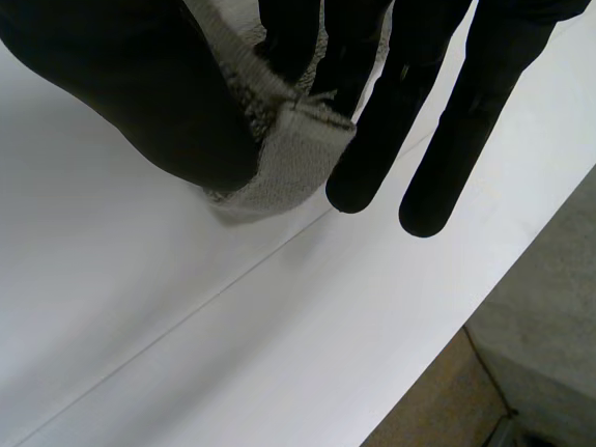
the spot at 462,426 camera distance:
1221 mm
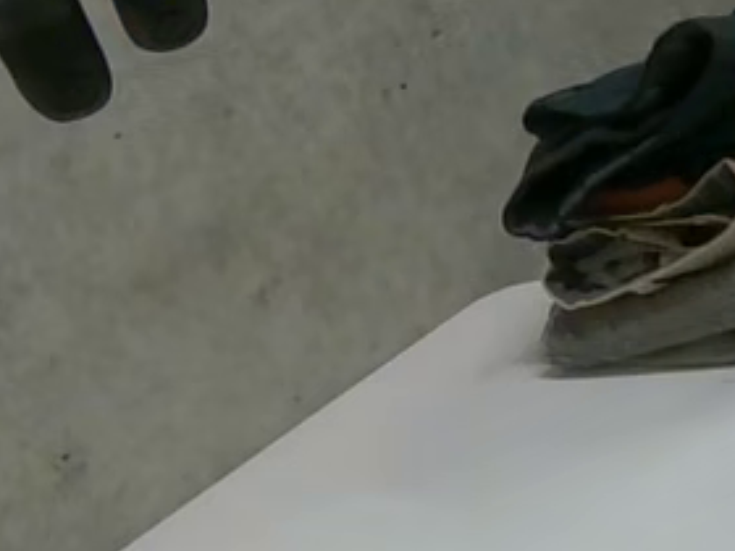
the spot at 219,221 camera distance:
824 mm
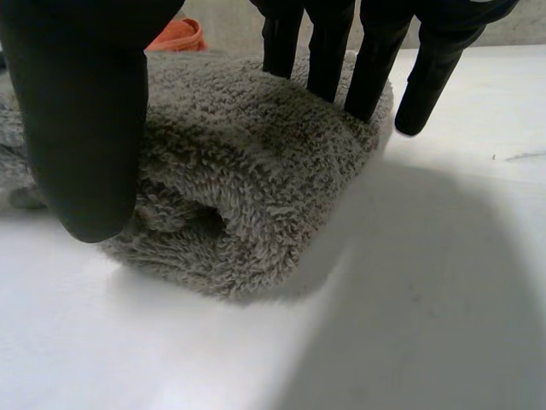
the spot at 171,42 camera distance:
421 mm
